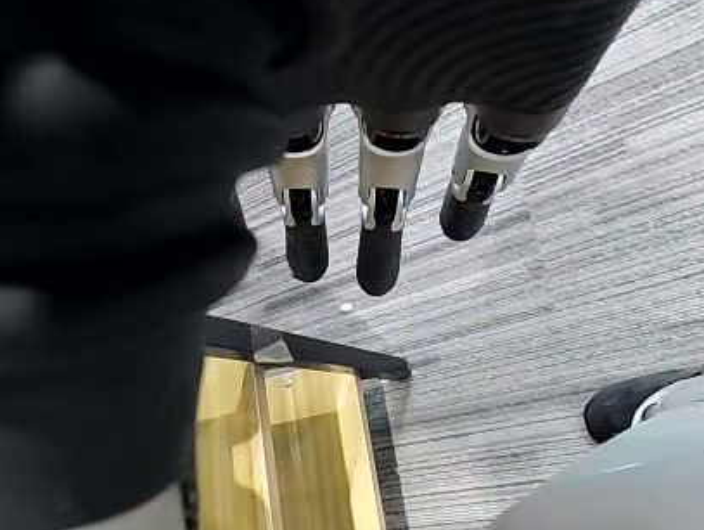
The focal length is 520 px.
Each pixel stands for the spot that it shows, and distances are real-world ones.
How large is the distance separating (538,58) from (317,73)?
30 mm

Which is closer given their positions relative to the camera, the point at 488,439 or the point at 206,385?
the point at 206,385

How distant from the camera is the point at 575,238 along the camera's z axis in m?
0.543

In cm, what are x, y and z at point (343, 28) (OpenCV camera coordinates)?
(-0.1, -2.6, 6.0)

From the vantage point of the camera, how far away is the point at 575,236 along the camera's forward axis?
21.41 inches

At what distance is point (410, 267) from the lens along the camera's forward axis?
24.80 inches

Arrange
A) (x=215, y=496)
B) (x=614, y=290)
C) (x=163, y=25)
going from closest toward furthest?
(x=163, y=25)
(x=215, y=496)
(x=614, y=290)

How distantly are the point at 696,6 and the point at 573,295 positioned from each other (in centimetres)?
31.1

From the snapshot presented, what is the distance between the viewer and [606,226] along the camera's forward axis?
532 mm

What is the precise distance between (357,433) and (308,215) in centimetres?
42.2

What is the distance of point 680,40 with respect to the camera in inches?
21.19

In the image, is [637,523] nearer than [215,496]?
Yes

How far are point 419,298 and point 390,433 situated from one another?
16.3cm

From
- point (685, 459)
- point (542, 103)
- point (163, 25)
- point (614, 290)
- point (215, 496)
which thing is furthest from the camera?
point (614, 290)

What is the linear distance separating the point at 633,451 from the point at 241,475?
28.7 cm

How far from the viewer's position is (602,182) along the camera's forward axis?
1.782 ft

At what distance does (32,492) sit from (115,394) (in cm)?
1.2

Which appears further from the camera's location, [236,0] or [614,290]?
[614,290]

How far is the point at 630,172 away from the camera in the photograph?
0.532 m

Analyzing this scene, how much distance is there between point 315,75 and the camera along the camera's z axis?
6.5cm

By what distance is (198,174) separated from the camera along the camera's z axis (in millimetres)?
48

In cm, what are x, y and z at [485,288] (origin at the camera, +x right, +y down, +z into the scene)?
(14.8, 2.7, 57.9)

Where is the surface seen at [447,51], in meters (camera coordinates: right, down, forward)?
(0.012, -0.027, 0.068)
